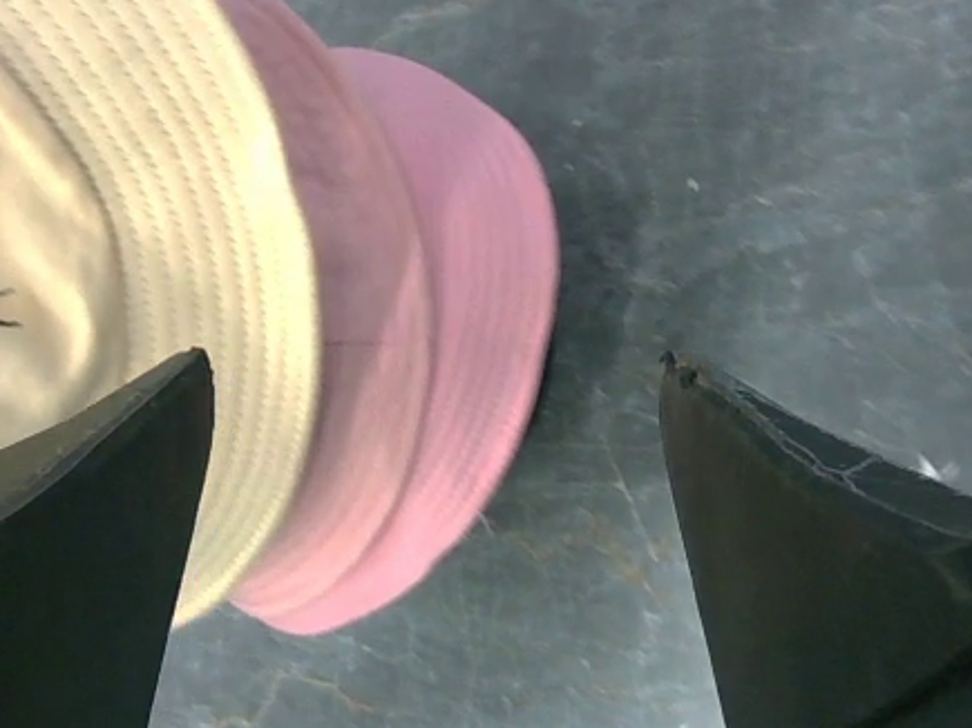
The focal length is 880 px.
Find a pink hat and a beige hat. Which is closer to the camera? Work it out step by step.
Pink hat: at (378, 318), depth ≈ 29.9 cm
Beige hat: at (10, 179), depth ≈ 24.4 cm
Depths: 24.4 < 29.9
Closer to the camera: beige hat
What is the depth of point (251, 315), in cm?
25.8
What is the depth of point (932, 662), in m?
0.068
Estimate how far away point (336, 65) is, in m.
0.311
